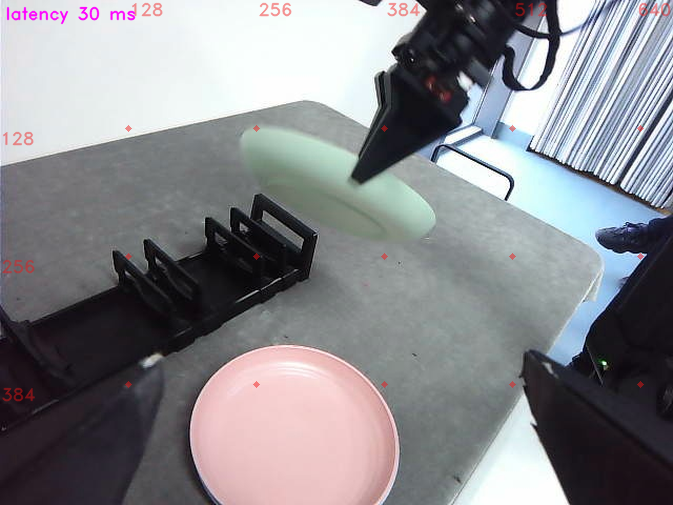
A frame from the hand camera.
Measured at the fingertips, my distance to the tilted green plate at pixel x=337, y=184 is 30.3 centimetres.
